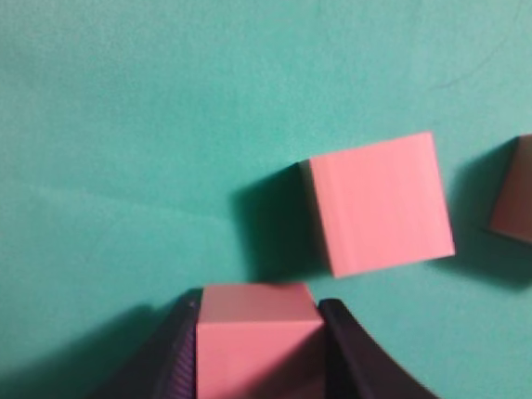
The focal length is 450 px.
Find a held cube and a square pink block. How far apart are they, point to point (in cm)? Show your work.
Held cube: pixel (257, 352), depth ≈ 10.2 cm
Square pink block: pixel (380, 203), depth ≈ 11.0 cm
Difference across the image ≈ 4.4 cm
Depth difference = 11.0 - 10.2 = 0.8 cm
Straight-line distance = √(difference across the image² + depth difference²) = √(4.4² + 0.8²) = 4.5 cm
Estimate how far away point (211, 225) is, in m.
0.141
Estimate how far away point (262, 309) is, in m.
0.113
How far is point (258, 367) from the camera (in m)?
0.102
